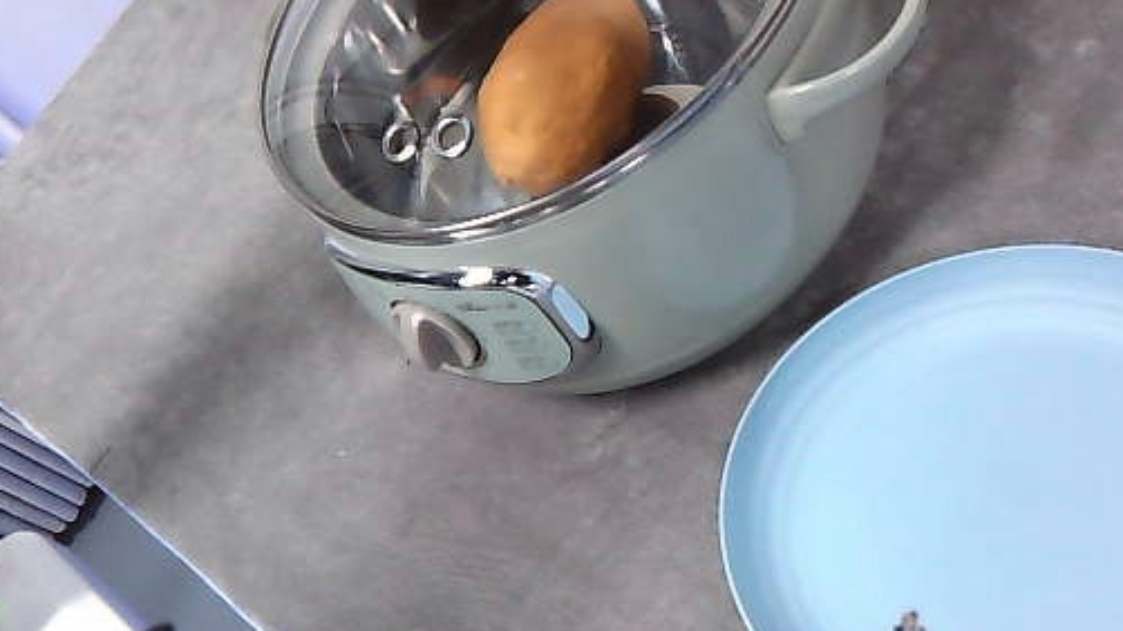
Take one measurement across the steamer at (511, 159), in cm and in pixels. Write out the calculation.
Real size ≈ 24.4 cm
Endpoints: (269, 159), (875, 159)
Apparent size = 875 - 269 = 606 px
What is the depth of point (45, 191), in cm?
74.9
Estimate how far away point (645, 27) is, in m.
0.435
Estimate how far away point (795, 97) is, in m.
0.334
